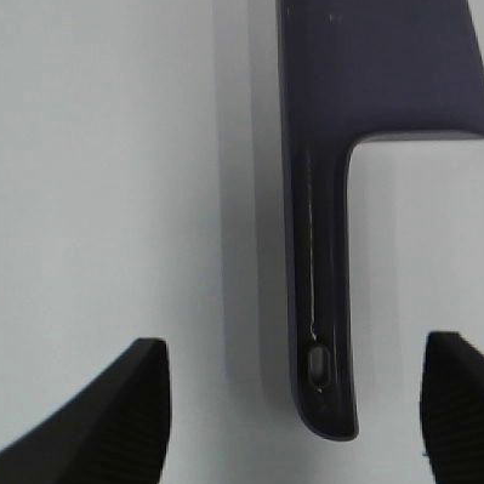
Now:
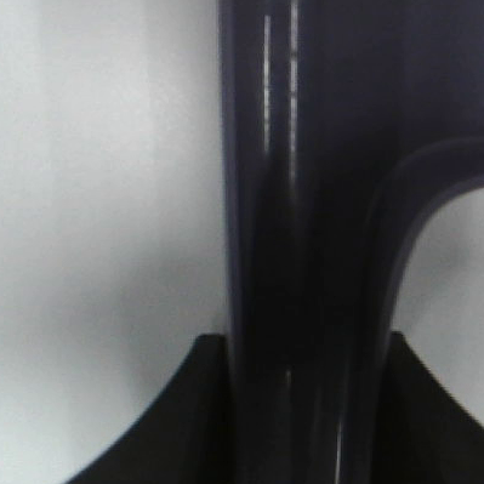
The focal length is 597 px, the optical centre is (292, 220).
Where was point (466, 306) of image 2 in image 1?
[348, 175]
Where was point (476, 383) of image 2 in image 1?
[359, 211]
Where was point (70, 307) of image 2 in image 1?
[188, 181]
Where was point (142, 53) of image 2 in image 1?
[214, 80]
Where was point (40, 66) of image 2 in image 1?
[180, 86]
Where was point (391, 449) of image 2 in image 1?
on the gripper
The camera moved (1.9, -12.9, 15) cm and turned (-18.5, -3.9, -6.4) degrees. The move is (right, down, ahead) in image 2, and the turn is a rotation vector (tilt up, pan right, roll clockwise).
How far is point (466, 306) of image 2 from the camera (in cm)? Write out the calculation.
Match in image 1: (348, 175)
Lens distortion: small
Corrected for the turn = (348, 175) rotated by (18.5, 3.9, 6.4) degrees = (412, -22)
Disparity in y = -22 - 306 = -328 px
Pixels from centre = -22 - 220 = -242 px
Depth = (focal length · move down - pixels from centre · move ahead) / disparity = (597 · (-12.9) - (-242) · 15) / (-328) = (-7701.3 - (-3630)) / (-328) = -4071.3 / (-328) = 12.4 cm
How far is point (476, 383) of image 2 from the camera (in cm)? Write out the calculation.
Match in image 1: (359, 211)
Lens distortion: small
Corrected for the turn = (359, 211) rotated by (18.5, 3.9, 6.4) degrees = (418, 20)
Disparity in y = 20 - 383 = -363 px
Pixels from centre = 20 - 220 = -200 px
Depth = (focal length · move down - pixels from centre · move ahead) / disparity = (597 · (-12.9) - (-200) · 15) / (-363) = (-7701.3 - (-3000)) / (-363) = -4701.3 / (-363) = 13.0 cm
